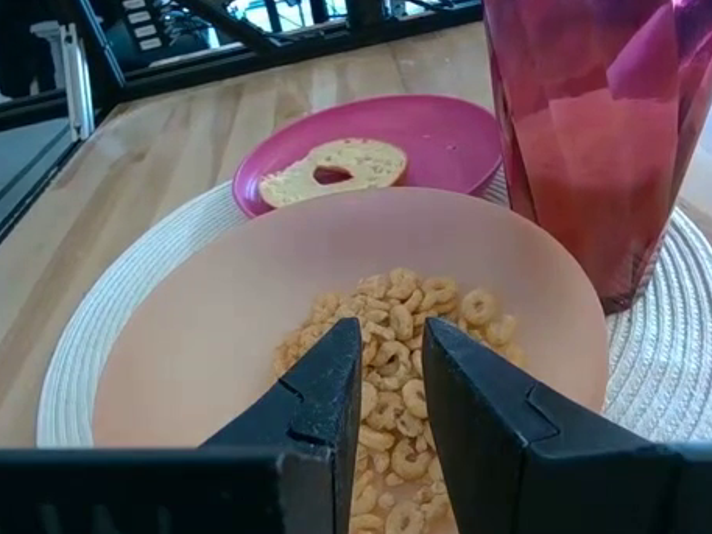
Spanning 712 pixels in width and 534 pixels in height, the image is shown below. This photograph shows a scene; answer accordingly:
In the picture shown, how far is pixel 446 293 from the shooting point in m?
0.229

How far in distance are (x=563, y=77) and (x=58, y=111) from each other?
732mm

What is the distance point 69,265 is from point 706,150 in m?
0.455

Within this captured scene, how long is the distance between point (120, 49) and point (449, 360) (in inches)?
29.46

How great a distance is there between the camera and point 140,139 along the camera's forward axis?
560 mm

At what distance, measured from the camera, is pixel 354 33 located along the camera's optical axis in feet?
2.162

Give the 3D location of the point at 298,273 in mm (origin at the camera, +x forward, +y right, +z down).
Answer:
(245, -28, 3)

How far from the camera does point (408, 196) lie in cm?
23.6

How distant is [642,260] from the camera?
8.66 inches

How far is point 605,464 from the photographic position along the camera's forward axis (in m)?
0.046

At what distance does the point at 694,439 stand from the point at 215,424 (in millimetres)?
185

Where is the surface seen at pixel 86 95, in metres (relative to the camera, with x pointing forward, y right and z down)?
(0.627, -0.336, -0.213)

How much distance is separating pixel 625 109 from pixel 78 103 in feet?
2.101

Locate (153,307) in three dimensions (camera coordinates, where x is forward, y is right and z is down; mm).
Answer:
(203, -81, 16)

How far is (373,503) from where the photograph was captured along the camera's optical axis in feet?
0.604

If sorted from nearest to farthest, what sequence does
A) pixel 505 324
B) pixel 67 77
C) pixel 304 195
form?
pixel 505 324
pixel 304 195
pixel 67 77

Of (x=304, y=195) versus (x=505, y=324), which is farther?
(x=304, y=195)

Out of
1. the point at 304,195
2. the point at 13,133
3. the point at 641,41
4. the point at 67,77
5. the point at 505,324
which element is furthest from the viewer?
the point at 13,133

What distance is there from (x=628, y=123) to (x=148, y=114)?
1.938 ft

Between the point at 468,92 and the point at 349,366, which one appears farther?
the point at 468,92

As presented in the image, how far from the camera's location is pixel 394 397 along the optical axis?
0.675 ft

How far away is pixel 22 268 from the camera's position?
1.276 ft

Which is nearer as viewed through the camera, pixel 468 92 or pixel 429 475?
pixel 429 475
